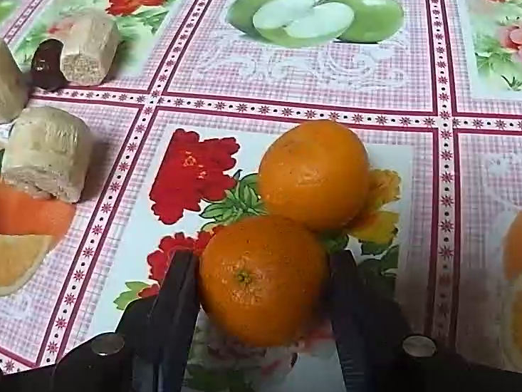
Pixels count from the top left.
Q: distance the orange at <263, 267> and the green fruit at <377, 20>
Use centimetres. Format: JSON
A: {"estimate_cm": 14.0}
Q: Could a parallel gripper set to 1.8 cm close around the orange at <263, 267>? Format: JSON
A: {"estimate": false}
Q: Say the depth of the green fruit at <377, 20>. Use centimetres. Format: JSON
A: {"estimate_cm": 19.6}
